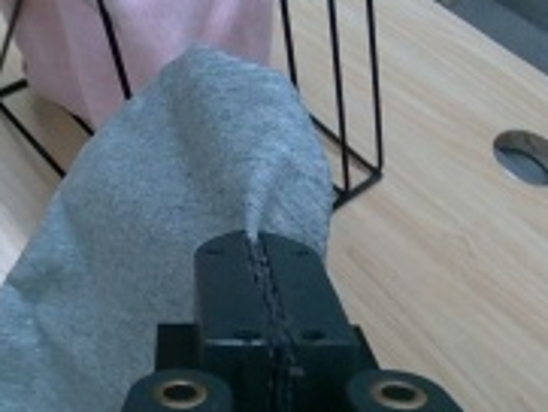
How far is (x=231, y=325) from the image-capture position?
0.084 m

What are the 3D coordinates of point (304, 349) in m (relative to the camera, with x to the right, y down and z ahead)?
(0.003, 0.017, 0.079)

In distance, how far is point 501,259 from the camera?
1.308 ft

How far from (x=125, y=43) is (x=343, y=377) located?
19.6 cm

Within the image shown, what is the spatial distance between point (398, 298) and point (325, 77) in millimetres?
175

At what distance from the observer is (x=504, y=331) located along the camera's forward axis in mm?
368

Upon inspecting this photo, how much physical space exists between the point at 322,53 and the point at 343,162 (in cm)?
10.9

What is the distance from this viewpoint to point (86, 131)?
1.300ft

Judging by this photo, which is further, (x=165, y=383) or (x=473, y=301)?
(x=473, y=301)

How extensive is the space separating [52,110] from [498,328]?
0.948ft

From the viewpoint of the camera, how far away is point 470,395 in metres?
0.338

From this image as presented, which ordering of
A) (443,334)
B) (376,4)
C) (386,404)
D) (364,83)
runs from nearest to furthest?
(386,404) → (443,334) → (364,83) → (376,4)

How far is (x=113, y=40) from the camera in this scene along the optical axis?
0.246 m

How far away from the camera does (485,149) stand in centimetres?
45.5

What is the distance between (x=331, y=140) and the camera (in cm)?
43.4

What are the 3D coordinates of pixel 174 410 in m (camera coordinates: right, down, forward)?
(-0.010, 0.021, 0.066)

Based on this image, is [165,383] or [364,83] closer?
[165,383]

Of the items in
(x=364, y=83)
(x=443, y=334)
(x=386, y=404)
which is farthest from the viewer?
(x=364, y=83)

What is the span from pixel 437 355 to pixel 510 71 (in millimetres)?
255

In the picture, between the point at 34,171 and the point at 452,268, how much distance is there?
0.246m

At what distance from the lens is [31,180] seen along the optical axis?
0.366 m

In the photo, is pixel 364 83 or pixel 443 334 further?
pixel 364 83

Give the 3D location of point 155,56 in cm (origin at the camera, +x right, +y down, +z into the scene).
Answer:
(-4.5, -5.7, 24.9)
